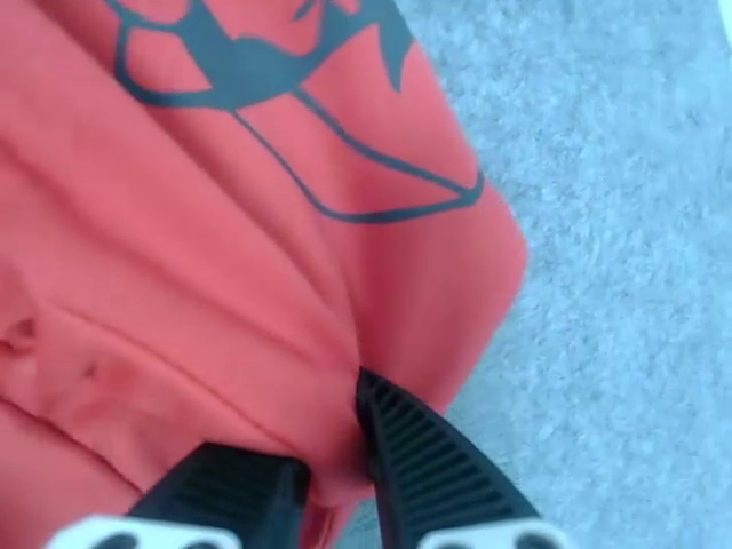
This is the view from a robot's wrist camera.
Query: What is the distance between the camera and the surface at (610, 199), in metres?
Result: The camera is 0.230 metres from the surface at (610, 199).
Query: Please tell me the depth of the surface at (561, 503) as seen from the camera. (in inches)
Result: 9.7 inches or so.
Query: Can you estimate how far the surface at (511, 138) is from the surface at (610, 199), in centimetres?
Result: Estimated: 6.5 centimetres.
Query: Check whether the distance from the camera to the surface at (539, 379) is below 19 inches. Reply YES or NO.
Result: YES
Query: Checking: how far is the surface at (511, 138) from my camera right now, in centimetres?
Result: That's 19.5 centimetres.
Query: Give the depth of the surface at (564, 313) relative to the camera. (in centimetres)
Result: I'd estimate 22.8 centimetres.
